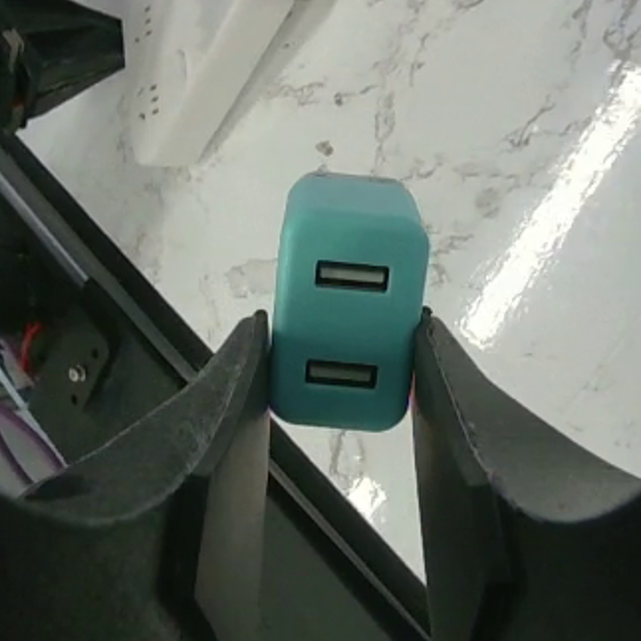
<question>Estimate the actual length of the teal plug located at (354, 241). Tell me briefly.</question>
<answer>I make the teal plug located at (354, 241) about 0.047 m.</answer>
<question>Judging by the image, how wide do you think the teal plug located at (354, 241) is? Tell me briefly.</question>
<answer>The teal plug located at (354, 241): about 0.025 m.</answer>
